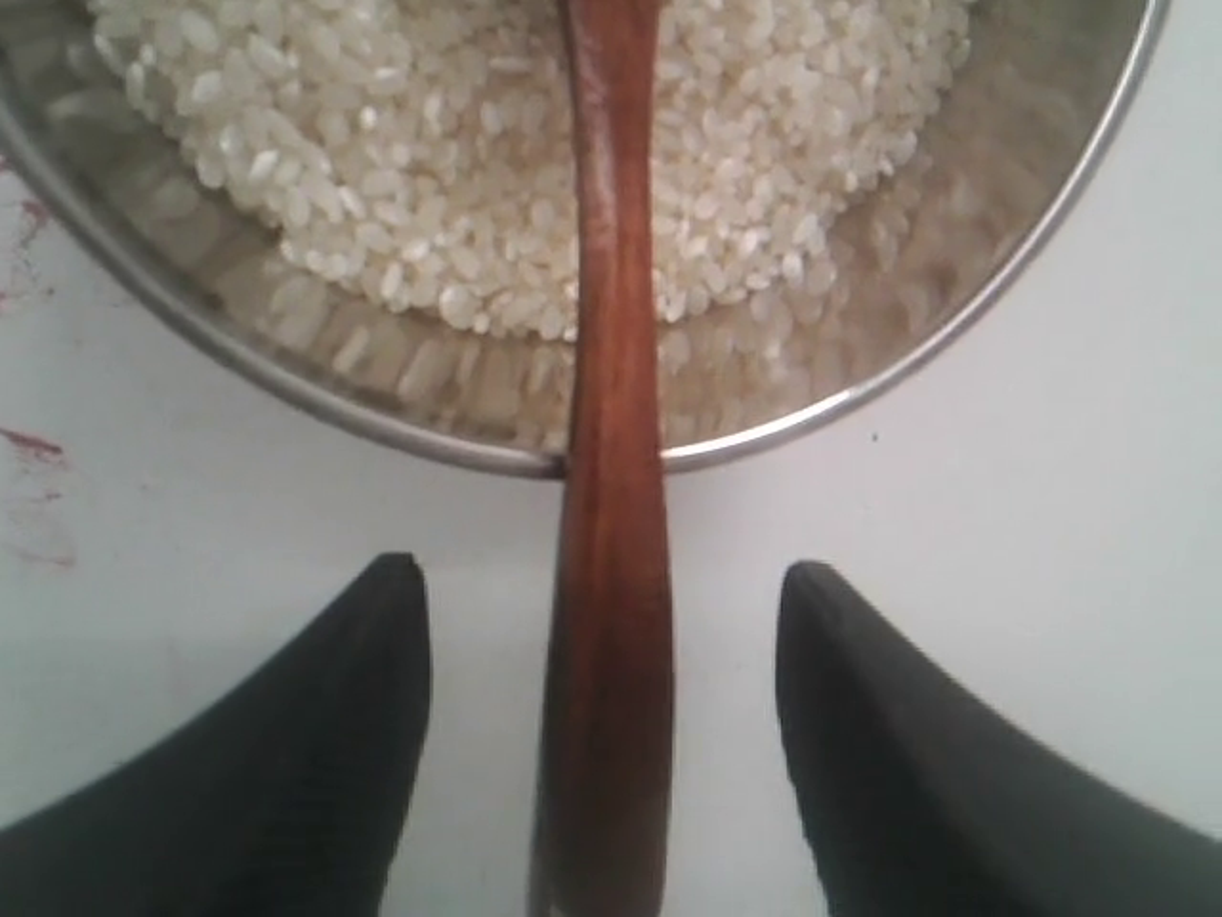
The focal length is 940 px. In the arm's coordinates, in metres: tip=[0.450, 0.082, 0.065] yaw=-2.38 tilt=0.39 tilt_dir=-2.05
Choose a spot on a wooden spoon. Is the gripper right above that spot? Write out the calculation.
Wooden spoon: pixel (608, 705)
Where the gripper would land: (467, 492)
Error right in the image: about -0.006 m (measured parallel to the ground, though from here the point appears right of the landing spot)
Error up in the image: about 0.006 m (measured parallel to the ground, though from here the point appears below the landing spot)
Image right, in the arm's axes = (cos(yaw), sin(yaw)) = (cos(-2.38), sin(-2.38)) = (-0.724, -0.690)
Image up, in the arm's axes = (-sin(yaw), cos(yaw)) = (0.690, -0.724)
Move = error right * image right + error up * image up = -0.006 * (-0.724, -0.690) + 0.006 * (0.690, -0.724) = (0.008, 0.000) m
Target = tip + move = (0.450, 0.082) + (0.008, 0.000) = (0.458, 0.082) m
Distance to move = sqrt(0.008^2 + 0.000^2) = 0.008 m
Lined up (within 0.02 m)? 0.008 < 0.02, so yes
